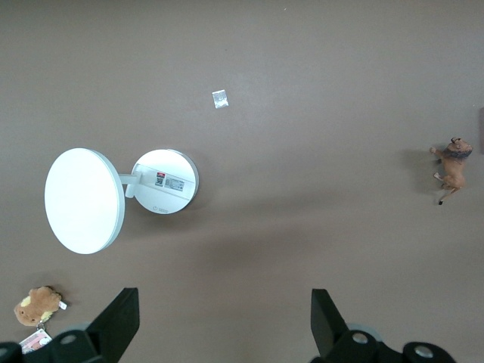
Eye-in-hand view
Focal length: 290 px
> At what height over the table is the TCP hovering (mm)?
Approximately 402 millimeters
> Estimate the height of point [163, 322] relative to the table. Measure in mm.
Approximately 0 millimeters
